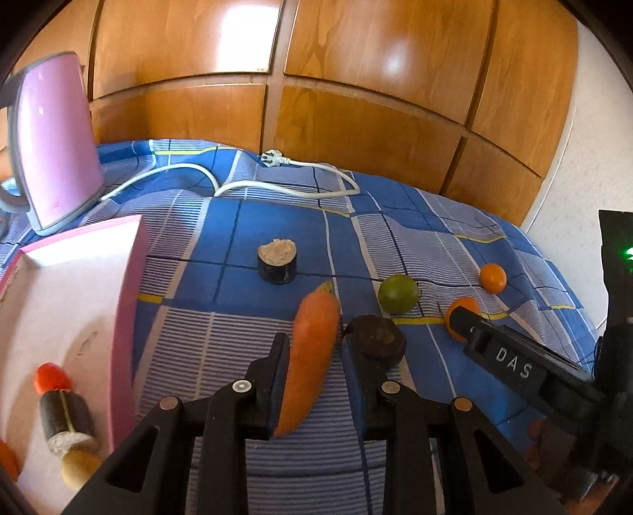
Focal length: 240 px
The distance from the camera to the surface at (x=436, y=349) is 17.4 centimeters.
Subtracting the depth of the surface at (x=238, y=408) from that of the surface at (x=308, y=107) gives 27.2 centimeters.
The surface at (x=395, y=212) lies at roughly 33.2 centimeters from the camera.
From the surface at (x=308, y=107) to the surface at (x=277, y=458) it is 45.0 centimeters.
